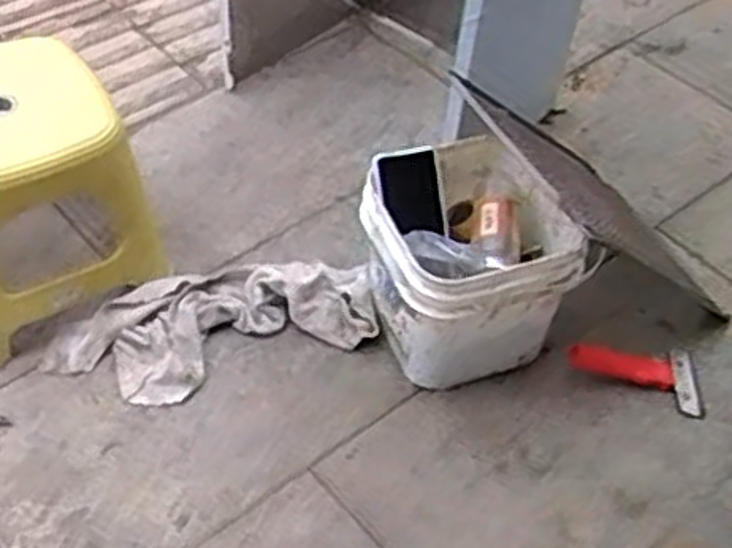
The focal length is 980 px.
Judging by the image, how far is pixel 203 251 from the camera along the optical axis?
1254 mm

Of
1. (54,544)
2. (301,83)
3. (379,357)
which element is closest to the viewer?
(54,544)

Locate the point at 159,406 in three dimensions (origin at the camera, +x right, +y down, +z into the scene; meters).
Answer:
(-0.232, 0.148, 1.096)

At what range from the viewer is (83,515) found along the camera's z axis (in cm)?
100.5

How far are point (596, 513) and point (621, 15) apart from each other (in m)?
1.027

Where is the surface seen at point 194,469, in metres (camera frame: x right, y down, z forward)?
(-0.184, 0.210, 1.047)

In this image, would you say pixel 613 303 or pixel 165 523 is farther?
pixel 613 303

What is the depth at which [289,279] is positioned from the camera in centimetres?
117.1

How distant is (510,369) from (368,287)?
0.197 m

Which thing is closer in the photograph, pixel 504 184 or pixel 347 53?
pixel 504 184

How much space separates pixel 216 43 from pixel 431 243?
2.011 feet

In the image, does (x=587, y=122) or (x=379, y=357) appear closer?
(x=379, y=357)

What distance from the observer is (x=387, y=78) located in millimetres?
1519

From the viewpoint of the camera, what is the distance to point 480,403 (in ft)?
3.716

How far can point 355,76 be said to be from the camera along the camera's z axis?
1506mm

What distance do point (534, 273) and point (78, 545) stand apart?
21.37 inches

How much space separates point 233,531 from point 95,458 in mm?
179

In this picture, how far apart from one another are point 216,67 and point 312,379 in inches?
21.68

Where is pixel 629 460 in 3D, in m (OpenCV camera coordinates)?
(0.297, 0.210, 1.102)

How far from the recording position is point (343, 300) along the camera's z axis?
115.4cm

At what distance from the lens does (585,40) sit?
5.353ft

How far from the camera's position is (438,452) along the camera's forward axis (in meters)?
1.085

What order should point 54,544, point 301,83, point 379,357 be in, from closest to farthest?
point 54,544 < point 379,357 < point 301,83
